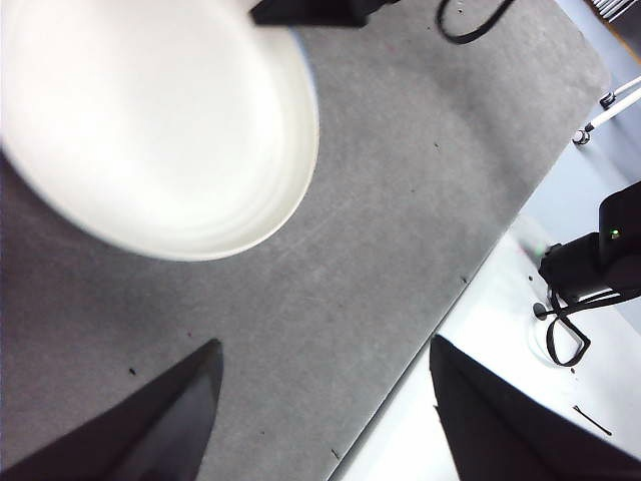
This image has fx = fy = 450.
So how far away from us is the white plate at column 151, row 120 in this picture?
Maybe 29.3 cm.
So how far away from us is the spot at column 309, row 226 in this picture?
Maybe 40.5 cm.
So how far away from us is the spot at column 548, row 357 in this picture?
Maybe 47.8 cm.
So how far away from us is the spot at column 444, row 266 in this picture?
Maybe 46.1 cm.
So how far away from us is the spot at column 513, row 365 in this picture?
Maybe 45.2 cm.
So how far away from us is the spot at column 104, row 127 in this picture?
Maybe 27.6 cm.
